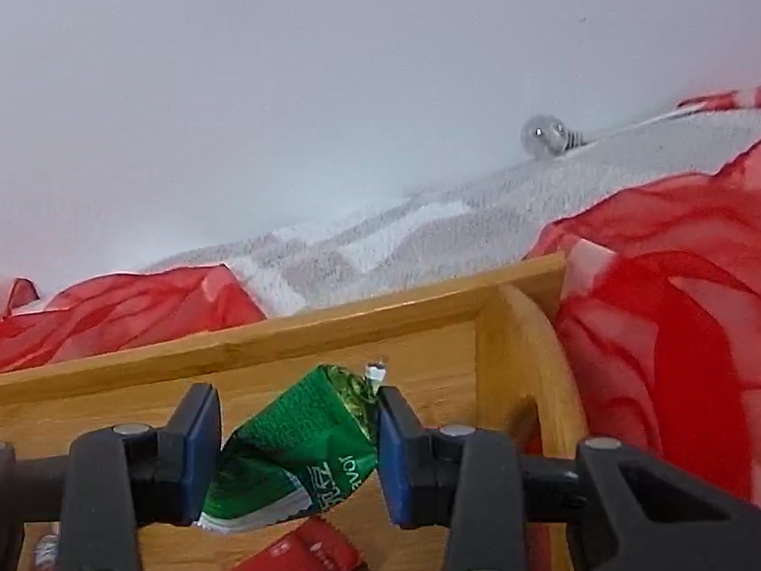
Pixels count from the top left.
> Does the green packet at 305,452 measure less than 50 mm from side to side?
yes
